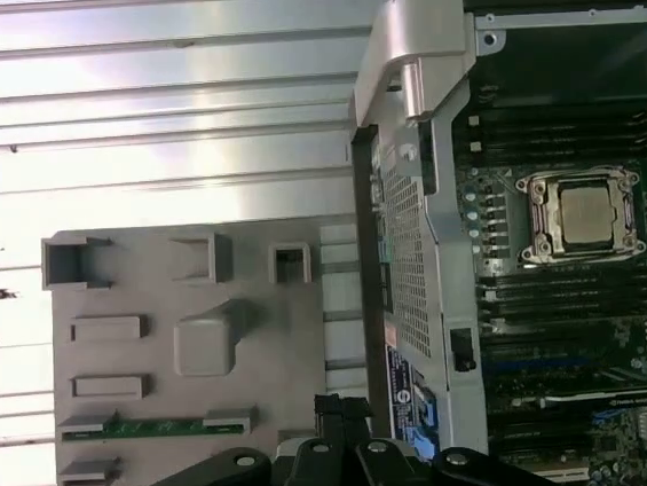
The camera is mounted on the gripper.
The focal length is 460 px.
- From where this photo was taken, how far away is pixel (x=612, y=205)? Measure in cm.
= 36.3
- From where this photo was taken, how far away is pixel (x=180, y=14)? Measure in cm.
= 37.7
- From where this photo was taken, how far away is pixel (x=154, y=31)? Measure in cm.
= 37.5
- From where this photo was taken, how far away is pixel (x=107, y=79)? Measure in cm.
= 37.2
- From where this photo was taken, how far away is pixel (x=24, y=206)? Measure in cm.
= 36.5
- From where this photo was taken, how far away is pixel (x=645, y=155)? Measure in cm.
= 37.1
